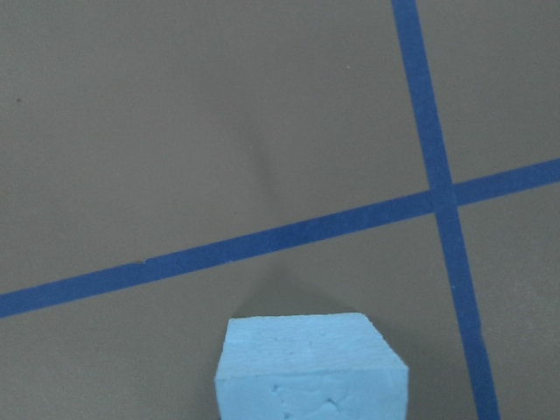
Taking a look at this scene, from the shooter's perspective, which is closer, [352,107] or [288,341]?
[288,341]

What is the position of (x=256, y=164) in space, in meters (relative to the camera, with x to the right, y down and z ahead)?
(-0.010, -0.020, 0.172)

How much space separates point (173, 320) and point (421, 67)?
151 millimetres

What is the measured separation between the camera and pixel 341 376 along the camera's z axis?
116 millimetres

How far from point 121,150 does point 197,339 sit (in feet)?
0.29

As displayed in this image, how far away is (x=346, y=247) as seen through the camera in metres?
0.18

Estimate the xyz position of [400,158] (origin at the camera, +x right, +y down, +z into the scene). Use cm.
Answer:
(5.1, -2.3, 17.4)

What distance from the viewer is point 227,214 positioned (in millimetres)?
173

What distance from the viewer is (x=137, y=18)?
16.7 centimetres

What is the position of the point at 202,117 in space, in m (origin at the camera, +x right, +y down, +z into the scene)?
(-0.032, -0.039, 0.170)

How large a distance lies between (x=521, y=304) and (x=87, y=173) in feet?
0.65

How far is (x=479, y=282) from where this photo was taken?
178mm

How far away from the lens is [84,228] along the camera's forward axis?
17.2 cm

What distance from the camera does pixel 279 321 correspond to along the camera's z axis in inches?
6.65

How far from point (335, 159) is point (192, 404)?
12.4 cm

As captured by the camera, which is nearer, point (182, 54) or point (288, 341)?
point (288, 341)

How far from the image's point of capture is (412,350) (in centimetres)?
18.0

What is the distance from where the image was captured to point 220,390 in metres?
0.12

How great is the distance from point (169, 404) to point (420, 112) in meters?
0.17

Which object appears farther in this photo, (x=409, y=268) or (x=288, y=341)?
(x=409, y=268)

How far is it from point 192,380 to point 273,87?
13.1 centimetres
